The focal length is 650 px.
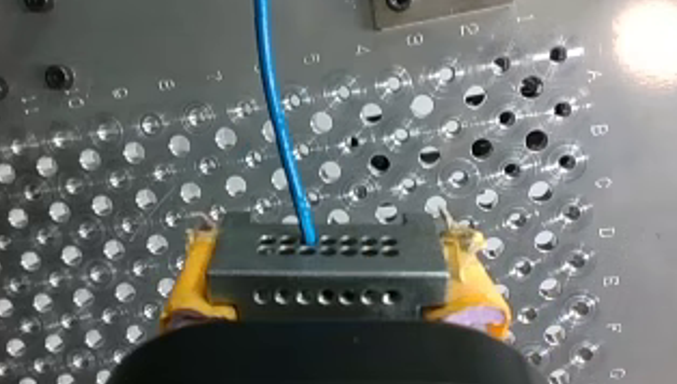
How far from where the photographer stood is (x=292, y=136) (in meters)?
0.283

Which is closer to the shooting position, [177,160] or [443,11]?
[443,11]

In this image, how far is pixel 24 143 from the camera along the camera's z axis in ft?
0.982

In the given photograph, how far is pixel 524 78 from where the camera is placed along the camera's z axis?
26.6cm

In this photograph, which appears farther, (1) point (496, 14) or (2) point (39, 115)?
(2) point (39, 115)

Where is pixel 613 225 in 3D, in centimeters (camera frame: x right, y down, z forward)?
(11.4, 1.4, 27.2)

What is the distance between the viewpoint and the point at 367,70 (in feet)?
0.898

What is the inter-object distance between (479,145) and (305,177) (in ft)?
0.250

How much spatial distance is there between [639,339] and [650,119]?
9.4cm

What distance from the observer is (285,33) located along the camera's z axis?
0.904 ft

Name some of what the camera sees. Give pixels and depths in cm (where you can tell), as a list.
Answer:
- hole-dotted connector (324, 268)
- cable (272, 111)
- perforated table (33, 305): 31.1 cm

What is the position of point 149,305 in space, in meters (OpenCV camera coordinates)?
(-0.088, 0.053, 0.300)

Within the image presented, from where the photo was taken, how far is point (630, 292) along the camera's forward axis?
27.6 cm

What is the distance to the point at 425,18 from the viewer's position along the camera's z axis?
0.265 meters

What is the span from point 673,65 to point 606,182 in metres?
0.051

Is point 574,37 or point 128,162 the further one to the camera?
point 128,162

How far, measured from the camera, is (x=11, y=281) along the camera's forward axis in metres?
0.311

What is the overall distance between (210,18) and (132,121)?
2.28 inches
